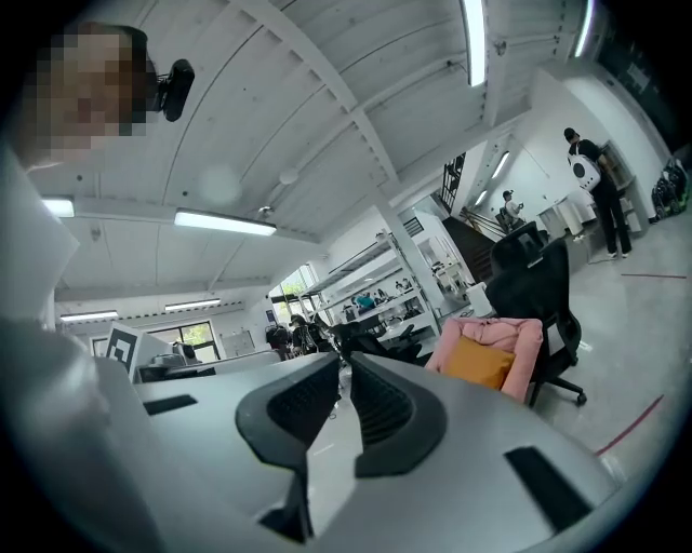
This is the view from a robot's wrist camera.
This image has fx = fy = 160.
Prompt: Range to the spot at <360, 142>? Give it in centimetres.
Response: approx. 167.8 cm

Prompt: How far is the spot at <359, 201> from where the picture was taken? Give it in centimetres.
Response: approx. 288.1 cm

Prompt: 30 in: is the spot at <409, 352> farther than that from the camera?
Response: yes

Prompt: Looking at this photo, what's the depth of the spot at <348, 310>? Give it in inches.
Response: approx. 106.3 in

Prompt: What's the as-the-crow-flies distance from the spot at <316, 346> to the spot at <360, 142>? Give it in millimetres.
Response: approx. 2778 mm

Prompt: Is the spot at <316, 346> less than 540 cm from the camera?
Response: yes

